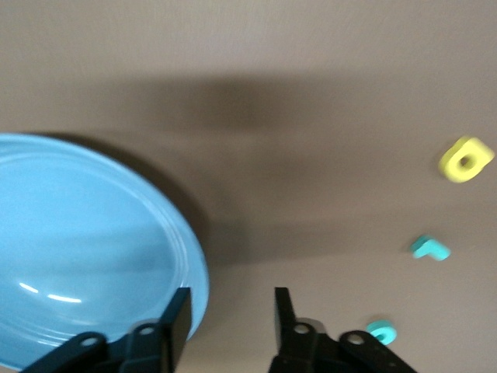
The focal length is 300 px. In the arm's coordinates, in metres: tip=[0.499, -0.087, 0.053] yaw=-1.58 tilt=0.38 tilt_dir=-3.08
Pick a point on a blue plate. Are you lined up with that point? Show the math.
Blue plate: at (70, 232)
Where the gripper would land: (233, 239)
Error right in the image ≈ -0.112 m
Error up in the image ≈ 0.013 m
Image right, in the arm's axes = (cos(yaw), sin(yaw)) = (cos(-1.58), sin(-1.58)) = (-0.009, -1.000)
Image up, in the arm's axes = (-sin(yaw), cos(yaw)) = (1.000, -0.009)
Move = error right * image right + error up * image up = -0.112 * (-0.009, -1.000) + 0.013 * (1.000, -0.009) = (0.014, 0.112) m
New position = tip + move = (0.499, -0.087) + (0.014, 0.112) = (0.513, 0.025) m
Length of the move = sqrt(0.014^2 + 0.112^2) = 0.113 m
Lined up (within 0.02 m)? 0.113 >= 0.02, so no
